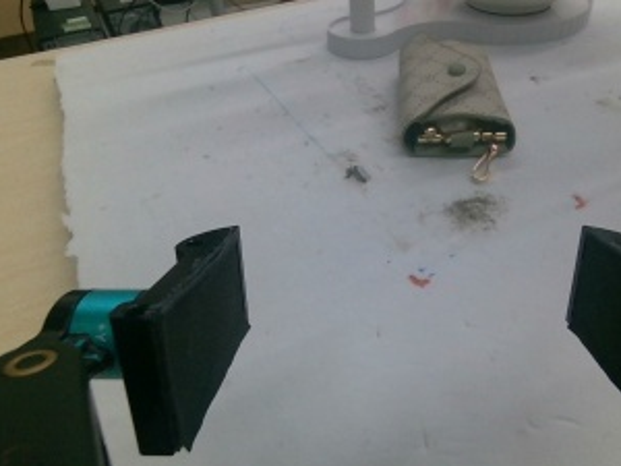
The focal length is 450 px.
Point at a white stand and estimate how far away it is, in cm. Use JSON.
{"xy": [367, 36], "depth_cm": 35.0}
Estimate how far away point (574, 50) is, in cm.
35.5
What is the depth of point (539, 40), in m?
0.365
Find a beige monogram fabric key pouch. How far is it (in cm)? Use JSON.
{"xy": [454, 121], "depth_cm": 24.3}
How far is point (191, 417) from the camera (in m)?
0.076
